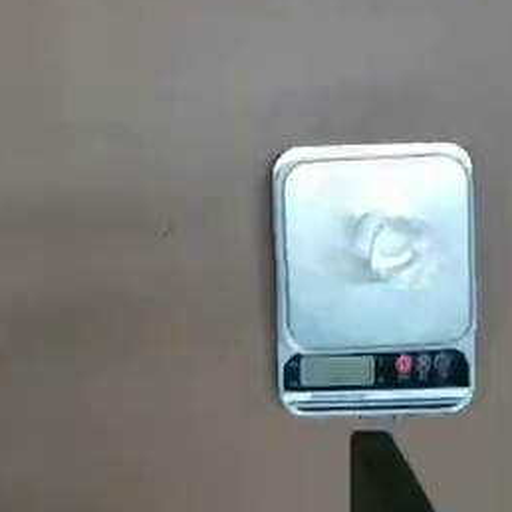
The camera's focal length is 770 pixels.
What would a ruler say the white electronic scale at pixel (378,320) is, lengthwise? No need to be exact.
Approx. 204 mm
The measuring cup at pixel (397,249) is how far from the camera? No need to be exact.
Approx. 555 mm
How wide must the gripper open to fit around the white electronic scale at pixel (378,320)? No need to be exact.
Approx. 145 mm
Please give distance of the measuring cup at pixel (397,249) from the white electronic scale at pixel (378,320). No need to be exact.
Approx. 55 mm
